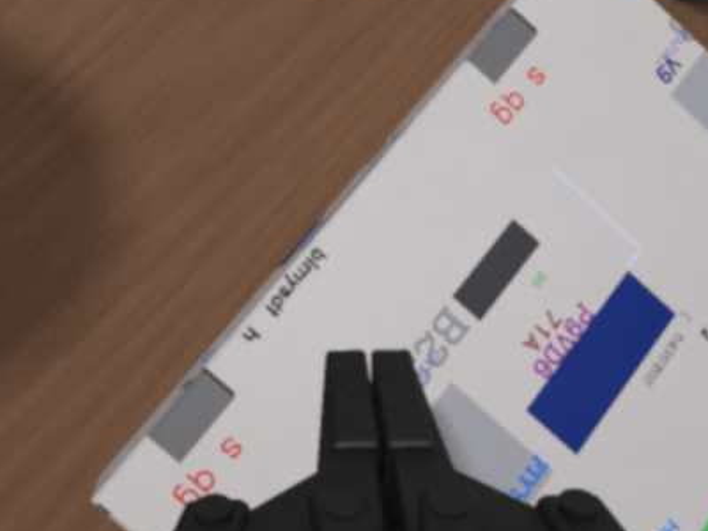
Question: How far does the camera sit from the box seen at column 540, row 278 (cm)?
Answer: about 17.9 cm

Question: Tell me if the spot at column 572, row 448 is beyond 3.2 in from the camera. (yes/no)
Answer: yes

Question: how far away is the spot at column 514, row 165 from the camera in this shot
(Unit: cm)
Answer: about 18.0 cm

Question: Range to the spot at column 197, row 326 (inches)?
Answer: about 7.4 in

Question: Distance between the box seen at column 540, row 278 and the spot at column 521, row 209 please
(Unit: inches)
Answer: about 0.6 in

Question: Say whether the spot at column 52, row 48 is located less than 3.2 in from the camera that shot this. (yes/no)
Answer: no

